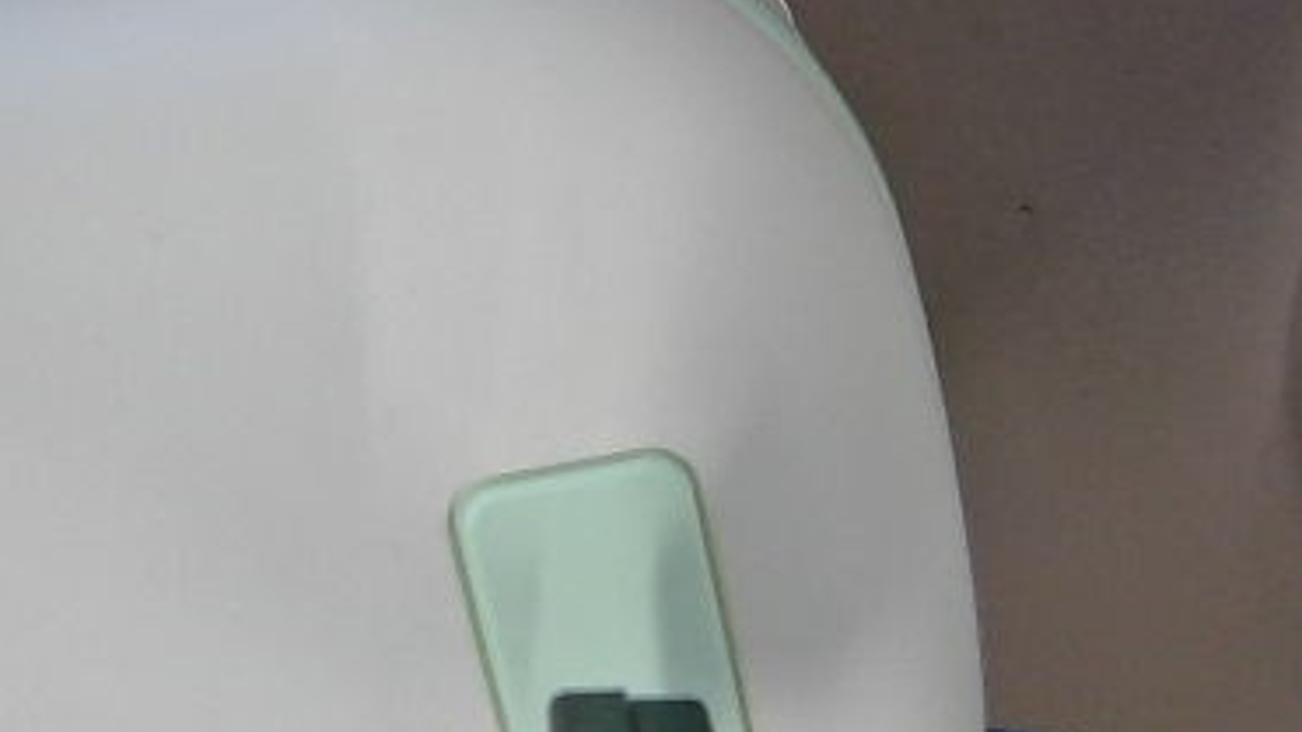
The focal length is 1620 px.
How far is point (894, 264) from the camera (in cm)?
17.8
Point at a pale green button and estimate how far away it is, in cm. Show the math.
Location: (589, 576)
Endpoints: (486, 675), (722, 624)
Span in pixels = √((722 - 486)² + (675 - 624)²) = 241 px
Real span ≈ 2.5 cm
Distance = focal length · real span / span in pixels = 1620 · 2.5 / 241 = 16.8 cm
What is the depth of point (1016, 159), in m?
0.336
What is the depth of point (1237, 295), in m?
0.339
